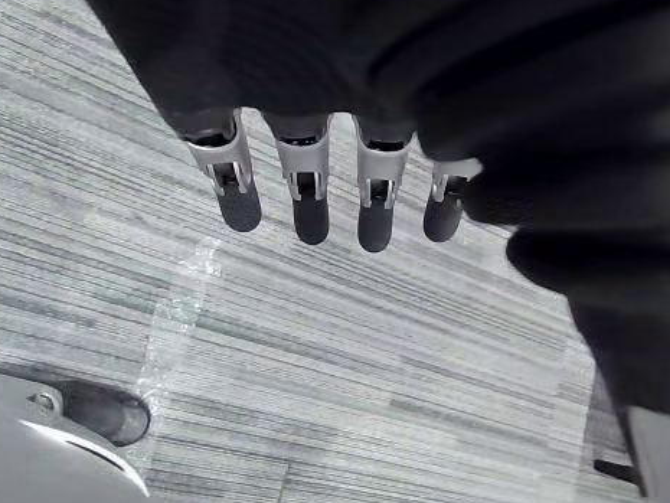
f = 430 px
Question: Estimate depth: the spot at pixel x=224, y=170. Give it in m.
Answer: 0.145 metres

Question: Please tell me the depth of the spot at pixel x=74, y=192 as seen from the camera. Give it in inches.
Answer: 21.1 inches

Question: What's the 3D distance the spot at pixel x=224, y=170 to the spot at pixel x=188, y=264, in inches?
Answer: 17.8 inches

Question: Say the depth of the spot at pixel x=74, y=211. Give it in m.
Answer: 0.533 metres

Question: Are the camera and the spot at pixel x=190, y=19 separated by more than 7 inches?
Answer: No

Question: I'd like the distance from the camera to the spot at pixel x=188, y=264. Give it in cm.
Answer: 56.9 centimetres

